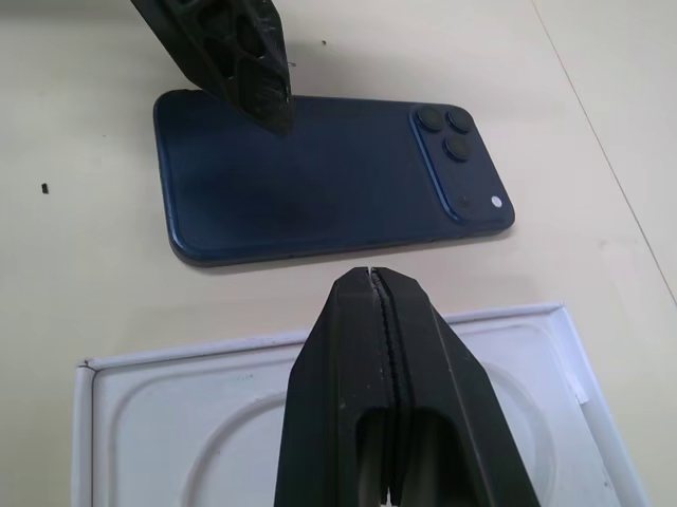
How do the flat white insert seen at [213, 424] and point [581, 261] compare, which is closer to the camera? -> The flat white insert seen at [213, 424] sits closer.
Could you figure out which of point [148, 241] and point [610, 190] is farther away? -> The farther one is point [610, 190].
Tell me if point [165, 235] is nearer to the camera than 100 millimeters. -> Nope
From where this photo was taken, how far away is point [221, 271]? Roughly is fine. -> The depth is 151 millimeters.
Distance of point [126, 293] from the lens? Roughly is fine. -> That's 139 millimeters.
